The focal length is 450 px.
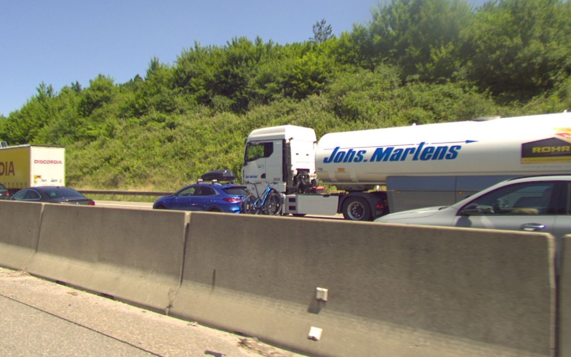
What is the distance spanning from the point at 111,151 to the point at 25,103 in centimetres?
3906

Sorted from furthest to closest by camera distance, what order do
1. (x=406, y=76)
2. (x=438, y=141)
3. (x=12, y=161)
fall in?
(x=406, y=76)
(x=12, y=161)
(x=438, y=141)

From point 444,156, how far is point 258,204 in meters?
5.65

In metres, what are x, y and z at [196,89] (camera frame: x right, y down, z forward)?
(-9.63, -9.30, 47.86)

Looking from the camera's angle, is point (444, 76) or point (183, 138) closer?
point (444, 76)

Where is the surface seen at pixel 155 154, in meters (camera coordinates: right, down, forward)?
(-11.90, -2.13, 40.01)

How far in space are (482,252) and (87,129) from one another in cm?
5903

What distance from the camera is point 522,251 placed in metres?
3.31

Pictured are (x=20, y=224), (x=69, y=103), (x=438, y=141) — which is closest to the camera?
(x=20, y=224)

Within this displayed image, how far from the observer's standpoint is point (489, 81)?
3082cm

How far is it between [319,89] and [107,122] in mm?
23953

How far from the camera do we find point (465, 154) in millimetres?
13868

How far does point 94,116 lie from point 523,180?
192ft

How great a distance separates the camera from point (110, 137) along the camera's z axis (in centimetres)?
4769

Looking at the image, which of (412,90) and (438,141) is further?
(412,90)

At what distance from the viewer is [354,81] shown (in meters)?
33.5

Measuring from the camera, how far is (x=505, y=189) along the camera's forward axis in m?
6.32

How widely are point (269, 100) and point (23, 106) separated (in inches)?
2102

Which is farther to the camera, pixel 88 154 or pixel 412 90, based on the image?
pixel 88 154

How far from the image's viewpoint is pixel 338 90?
113 feet

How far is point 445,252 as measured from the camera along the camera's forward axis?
3522mm

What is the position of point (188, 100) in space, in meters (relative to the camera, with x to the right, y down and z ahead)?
(-10.47, -8.18, 47.75)

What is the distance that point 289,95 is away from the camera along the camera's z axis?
40.1 metres
